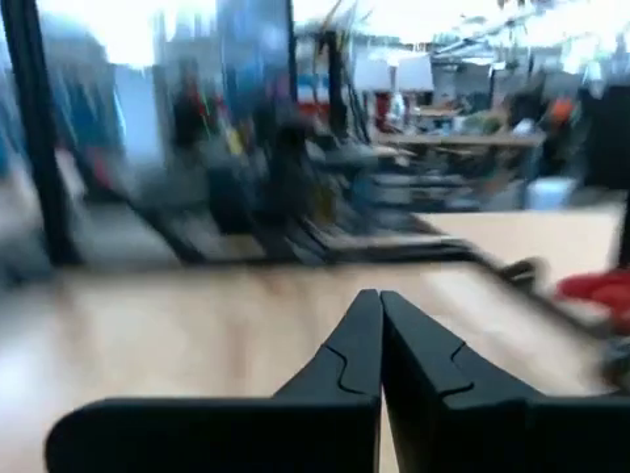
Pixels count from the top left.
how far away is the spot at (68, 333) from the camera in this shot -> 47 cm
how far away is the spot at (25, 28) from the camera in this shot -> 63 cm
how far away is the spot at (335, 178) from the camera in this shot -> 66 cm
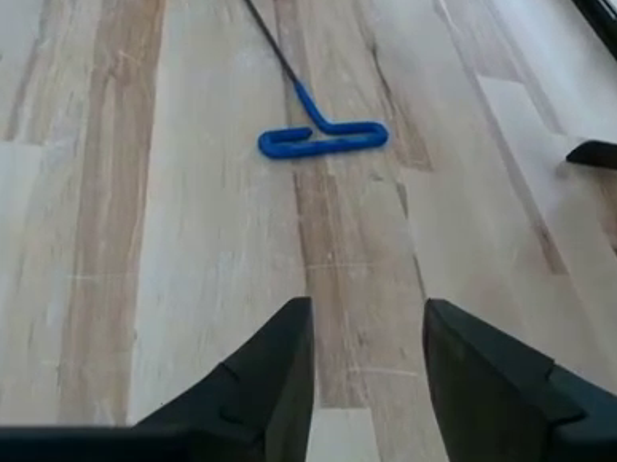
how far away is the spot at (204, 333) from the camera in this shot -> 20 cm
how far away is the spot at (592, 166) from the camera in this shot -> 35 cm
how far away is the spot at (53, 140) from the camera in this shot -> 23 cm
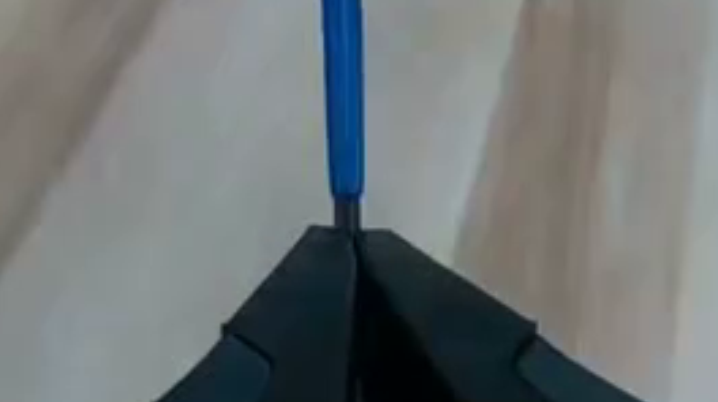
how far away is the spot at (705, 126) from the camera in this shot -> 20 cm
how far away is the spot at (145, 23) from the camera in this shot -> 16 cm
how far away is the spot at (670, 210) from the camera in this shot -> 19 cm
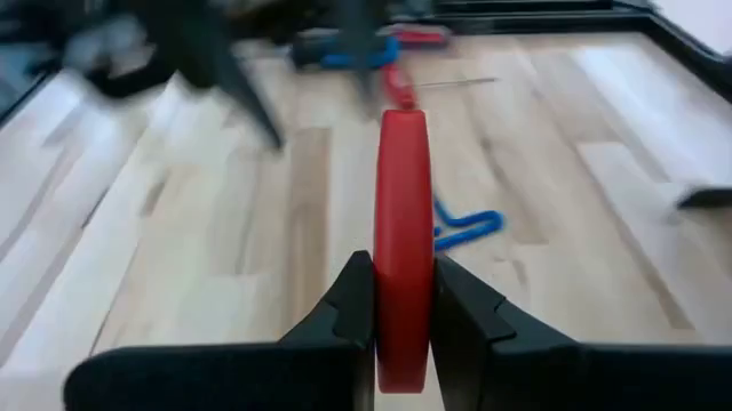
how far away is the spot at (634, 71) from the camera in this shot -> 42 cm
how far away is the spot at (205, 86) from the camera in this shot -> 17 cm
how far away is the spot at (711, 81) from the camera in this shot -> 40 cm
